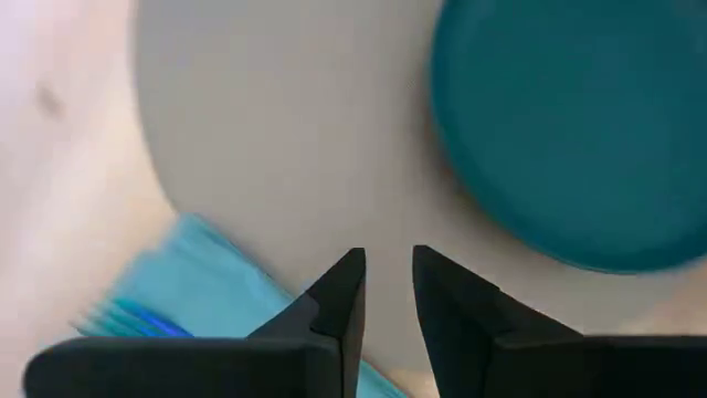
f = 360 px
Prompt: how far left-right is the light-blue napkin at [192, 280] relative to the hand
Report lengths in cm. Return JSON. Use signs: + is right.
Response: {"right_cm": -9.9}

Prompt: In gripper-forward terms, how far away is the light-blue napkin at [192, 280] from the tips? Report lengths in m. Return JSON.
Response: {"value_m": 0.070}

